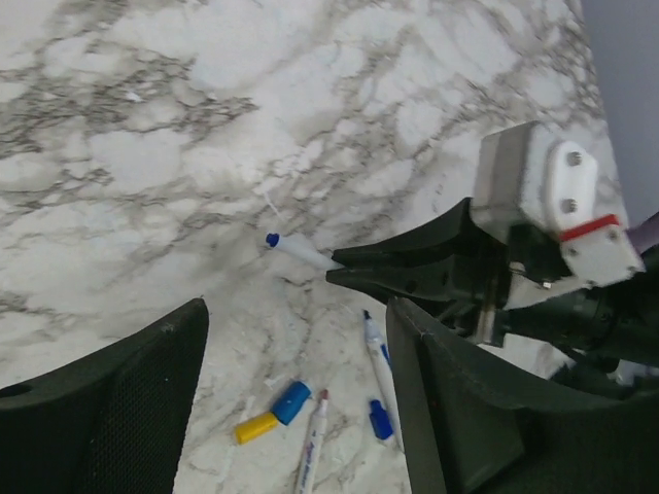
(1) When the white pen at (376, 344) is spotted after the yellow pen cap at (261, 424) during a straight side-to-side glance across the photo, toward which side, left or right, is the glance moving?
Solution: right
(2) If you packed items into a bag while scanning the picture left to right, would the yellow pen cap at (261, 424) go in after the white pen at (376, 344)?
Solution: no
